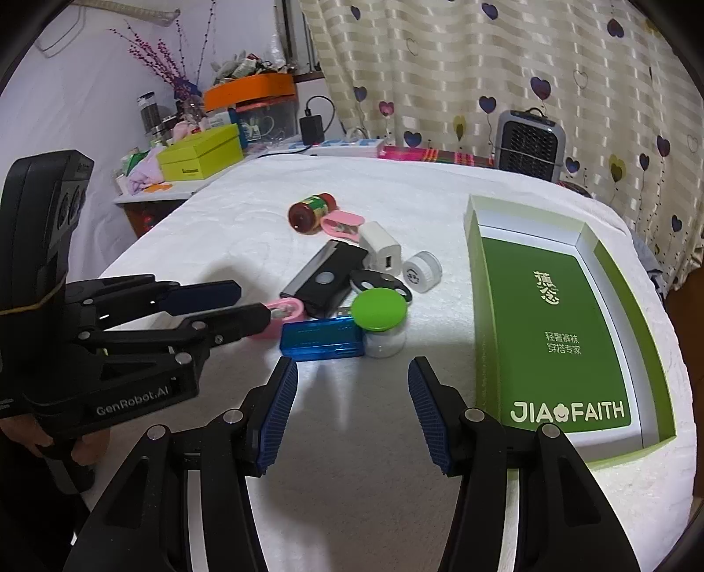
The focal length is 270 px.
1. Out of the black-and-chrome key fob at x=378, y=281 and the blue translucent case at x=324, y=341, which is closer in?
The blue translucent case.
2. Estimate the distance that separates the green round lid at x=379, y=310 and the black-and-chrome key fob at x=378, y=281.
35 mm.
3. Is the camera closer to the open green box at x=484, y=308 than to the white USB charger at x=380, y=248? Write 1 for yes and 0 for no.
1
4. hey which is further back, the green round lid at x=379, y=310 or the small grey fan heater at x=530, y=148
The small grey fan heater.
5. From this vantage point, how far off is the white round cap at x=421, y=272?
185 mm.
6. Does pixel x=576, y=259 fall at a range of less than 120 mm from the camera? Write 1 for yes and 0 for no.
0
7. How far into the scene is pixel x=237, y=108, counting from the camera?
620 mm.
